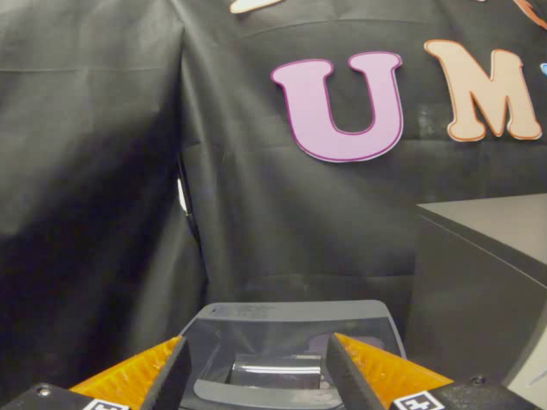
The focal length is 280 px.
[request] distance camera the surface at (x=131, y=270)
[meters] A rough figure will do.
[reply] 0.48 meters.
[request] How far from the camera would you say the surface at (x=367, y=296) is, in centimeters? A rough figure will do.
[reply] Maybe 65 centimeters.
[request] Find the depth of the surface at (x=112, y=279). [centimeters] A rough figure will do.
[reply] 44 centimeters or so.
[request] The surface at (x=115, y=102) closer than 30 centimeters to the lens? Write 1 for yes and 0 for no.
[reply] 0
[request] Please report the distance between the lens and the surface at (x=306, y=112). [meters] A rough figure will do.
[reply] 0.63 meters from the camera.
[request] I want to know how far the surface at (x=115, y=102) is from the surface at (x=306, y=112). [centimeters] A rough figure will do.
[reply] 41 centimeters or so.
